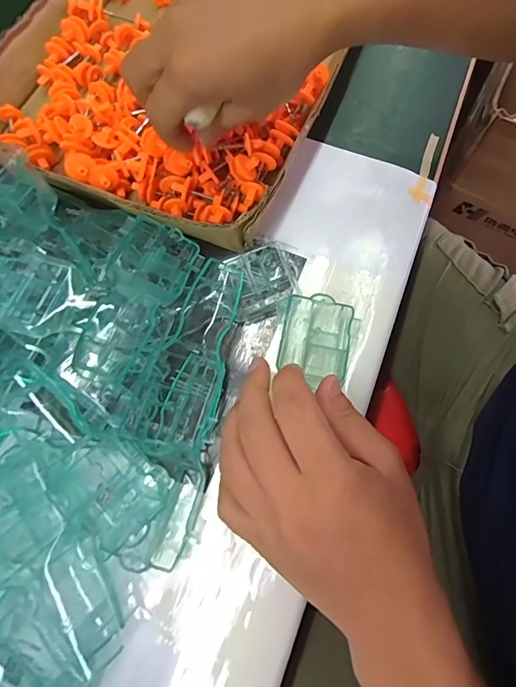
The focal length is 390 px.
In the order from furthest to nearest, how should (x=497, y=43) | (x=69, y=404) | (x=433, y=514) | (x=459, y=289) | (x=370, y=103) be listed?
1. (x=459, y=289)
2. (x=433, y=514)
3. (x=370, y=103)
4. (x=69, y=404)
5. (x=497, y=43)

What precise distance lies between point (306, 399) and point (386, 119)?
27.7 centimetres

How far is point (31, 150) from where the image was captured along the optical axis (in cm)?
32.4

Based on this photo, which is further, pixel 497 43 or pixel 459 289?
pixel 459 289

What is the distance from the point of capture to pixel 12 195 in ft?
0.994

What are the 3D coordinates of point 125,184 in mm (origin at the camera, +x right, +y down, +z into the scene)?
(-108, -136, 320)

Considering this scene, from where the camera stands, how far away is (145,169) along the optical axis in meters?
0.302

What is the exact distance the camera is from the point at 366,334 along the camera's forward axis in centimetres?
29.4

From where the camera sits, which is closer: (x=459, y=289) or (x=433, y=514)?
(x=433, y=514)

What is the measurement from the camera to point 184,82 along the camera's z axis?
0.199 metres

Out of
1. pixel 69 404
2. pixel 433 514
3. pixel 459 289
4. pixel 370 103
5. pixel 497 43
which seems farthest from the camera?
pixel 459 289

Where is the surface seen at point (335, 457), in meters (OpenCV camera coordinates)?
(0.040, 0.052, 0.202)

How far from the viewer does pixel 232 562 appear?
294 millimetres

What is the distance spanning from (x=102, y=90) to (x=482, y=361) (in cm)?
45.7

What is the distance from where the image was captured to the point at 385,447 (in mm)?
229

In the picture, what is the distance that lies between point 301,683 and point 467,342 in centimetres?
34.1

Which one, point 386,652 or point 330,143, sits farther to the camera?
point 330,143

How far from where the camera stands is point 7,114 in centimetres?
34.3

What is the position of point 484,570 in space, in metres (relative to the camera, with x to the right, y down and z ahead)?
(0.177, 0.167, 0.316)

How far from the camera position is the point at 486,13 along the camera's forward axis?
165mm

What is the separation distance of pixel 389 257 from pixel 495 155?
460 mm

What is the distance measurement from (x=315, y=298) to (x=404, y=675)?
0.201 m

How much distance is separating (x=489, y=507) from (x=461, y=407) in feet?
0.352
